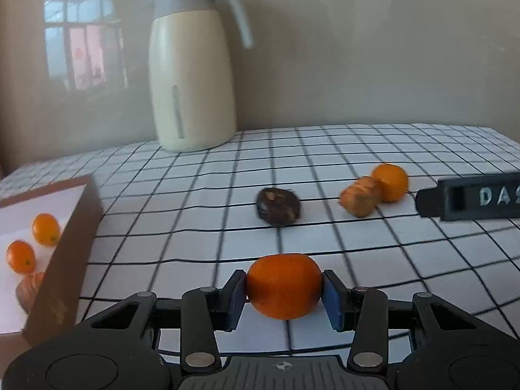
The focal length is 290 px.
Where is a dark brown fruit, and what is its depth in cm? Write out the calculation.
Position in the image: (279, 206)
Opposite edges: (255, 207), (300, 207)
Apparent size = 300 - 255 = 45 px
Physical size: about 3.7 cm
Distance from the camera = focal length * physical size / apparent size = 290 * 3.7 / 45 = 23.8 cm
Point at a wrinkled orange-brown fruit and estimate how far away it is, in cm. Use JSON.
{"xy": [361, 196], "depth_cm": 23.1}
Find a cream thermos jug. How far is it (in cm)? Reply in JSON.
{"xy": [191, 70], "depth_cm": 35.6}
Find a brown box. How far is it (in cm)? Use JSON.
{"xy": [67, 254], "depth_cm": 16.4}
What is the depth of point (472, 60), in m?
0.47
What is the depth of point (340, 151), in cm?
39.2
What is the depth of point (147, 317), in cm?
7.6
